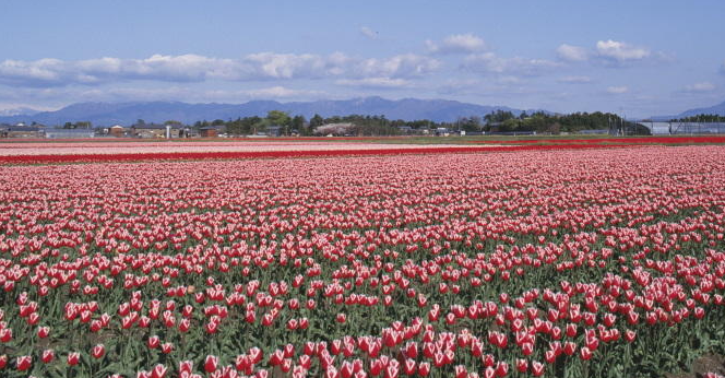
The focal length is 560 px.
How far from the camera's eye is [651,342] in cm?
506

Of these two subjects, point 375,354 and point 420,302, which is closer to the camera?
point 375,354

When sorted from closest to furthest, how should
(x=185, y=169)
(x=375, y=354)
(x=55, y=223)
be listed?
1. (x=375, y=354)
2. (x=55, y=223)
3. (x=185, y=169)

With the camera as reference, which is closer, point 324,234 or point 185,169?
point 324,234

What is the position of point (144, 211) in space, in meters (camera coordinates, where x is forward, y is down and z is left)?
(12.77, 0.47, 4.70)

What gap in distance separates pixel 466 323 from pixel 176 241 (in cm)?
500

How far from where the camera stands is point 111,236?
31.0ft

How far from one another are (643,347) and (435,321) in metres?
1.98

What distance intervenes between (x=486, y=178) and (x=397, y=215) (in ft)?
24.5

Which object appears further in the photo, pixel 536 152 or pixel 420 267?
pixel 536 152

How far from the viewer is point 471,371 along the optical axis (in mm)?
4258

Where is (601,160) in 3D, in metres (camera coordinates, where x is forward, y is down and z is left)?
(25.06, -1.34, -11.20)

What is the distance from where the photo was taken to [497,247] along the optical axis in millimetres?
8195

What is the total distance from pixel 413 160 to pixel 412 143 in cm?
3365

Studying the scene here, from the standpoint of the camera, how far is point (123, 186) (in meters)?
16.8

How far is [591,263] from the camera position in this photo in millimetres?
7468

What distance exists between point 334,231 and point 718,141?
51290mm

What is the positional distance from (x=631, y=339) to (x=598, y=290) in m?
1.60

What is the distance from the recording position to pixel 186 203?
13598mm

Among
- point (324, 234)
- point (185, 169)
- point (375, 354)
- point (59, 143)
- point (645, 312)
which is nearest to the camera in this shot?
point (375, 354)

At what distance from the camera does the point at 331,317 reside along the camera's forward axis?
19.6ft

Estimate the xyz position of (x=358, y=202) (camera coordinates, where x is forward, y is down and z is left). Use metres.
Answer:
(13.22, 0.32, 0.06)

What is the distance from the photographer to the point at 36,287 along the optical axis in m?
7.07
